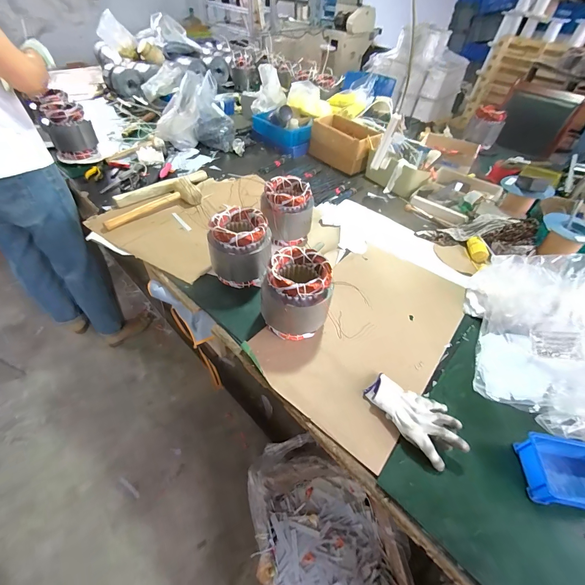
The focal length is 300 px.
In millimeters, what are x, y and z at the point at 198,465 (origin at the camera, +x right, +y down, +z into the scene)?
(-356, 659, 1144)

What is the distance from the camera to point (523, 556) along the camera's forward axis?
1.446 ft

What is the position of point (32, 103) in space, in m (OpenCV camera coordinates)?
(-0.994, -0.723, 1.150)

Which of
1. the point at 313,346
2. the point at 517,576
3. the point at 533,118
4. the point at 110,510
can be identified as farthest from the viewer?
the point at 533,118

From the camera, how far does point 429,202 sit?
1037 mm

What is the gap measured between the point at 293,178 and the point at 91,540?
4.365 ft

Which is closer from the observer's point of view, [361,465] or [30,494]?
[361,465]

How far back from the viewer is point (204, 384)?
131.4 centimetres

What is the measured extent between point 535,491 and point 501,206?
34.42 inches

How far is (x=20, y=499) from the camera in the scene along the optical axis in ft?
3.44

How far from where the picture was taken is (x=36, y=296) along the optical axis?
3.796ft

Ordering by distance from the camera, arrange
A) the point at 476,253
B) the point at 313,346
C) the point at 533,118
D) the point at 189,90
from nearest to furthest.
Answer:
the point at 313,346 → the point at 476,253 → the point at 189,90 → the point at 533,118

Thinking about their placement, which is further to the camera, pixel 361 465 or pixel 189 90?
pixel 189 90

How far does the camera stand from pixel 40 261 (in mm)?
1080

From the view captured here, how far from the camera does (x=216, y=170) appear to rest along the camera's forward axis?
1.18m

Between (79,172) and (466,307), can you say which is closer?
(466,307)

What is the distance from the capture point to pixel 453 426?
1.753 feet

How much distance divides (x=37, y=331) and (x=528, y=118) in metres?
2.87

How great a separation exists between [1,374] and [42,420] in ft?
0.95

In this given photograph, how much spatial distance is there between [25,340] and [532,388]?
5.916ft

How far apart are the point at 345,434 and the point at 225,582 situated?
82.3 cm

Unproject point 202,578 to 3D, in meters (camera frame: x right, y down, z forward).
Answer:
(-0.285, 0.905, 0.952)

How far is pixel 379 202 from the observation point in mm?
1120
